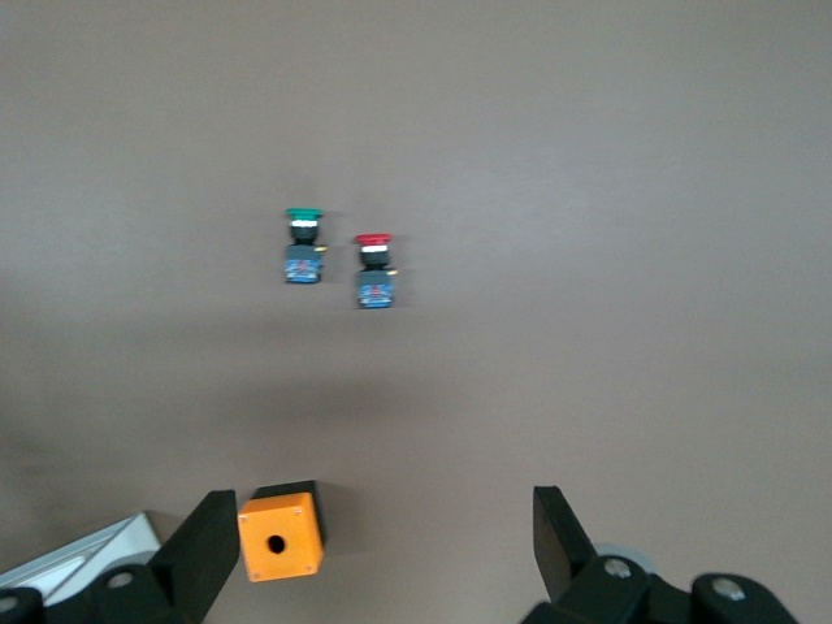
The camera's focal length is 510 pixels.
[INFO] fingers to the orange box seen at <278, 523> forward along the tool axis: 34 cm
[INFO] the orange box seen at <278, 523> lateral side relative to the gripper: left
